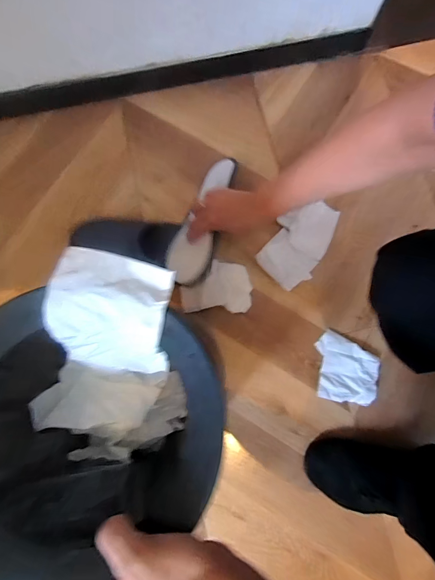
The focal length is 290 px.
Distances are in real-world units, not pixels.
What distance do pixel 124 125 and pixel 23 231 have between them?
0.319 m

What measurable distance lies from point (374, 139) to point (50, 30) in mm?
843

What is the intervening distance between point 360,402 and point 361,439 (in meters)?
0.063

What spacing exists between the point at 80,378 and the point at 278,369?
34.9cm

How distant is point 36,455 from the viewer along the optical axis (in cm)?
31.3

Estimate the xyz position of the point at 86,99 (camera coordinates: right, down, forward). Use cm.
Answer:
(-29.5, -43.0, 66.0)

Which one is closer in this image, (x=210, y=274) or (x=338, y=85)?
(x=210, y=274)

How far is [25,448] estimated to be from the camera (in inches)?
12.36

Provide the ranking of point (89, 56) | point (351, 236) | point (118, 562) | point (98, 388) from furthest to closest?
point (89, 56) > point (351, 236) > point (98, 388) > point (118, 562)

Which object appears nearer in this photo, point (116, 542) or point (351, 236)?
point (116, 542)

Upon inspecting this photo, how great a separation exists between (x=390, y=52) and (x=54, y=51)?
85.2 cm

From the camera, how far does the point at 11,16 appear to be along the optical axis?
67.7 cm

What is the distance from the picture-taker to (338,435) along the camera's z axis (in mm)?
536

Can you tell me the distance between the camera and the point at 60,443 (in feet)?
1.137

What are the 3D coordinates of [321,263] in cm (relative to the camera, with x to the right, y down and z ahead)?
(21.6, -5.4, 60.2)

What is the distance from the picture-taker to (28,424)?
33.5 centimetres

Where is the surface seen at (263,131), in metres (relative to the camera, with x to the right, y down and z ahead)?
(0.106, -0.361, 0.664)

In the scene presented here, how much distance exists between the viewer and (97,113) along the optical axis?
2.218 ft

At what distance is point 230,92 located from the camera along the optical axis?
671mm

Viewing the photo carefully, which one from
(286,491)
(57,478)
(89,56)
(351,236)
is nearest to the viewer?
(57,478)

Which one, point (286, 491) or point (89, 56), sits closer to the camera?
point (286, 491)

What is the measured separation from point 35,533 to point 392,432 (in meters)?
0.565

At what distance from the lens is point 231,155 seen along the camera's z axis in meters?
0.649
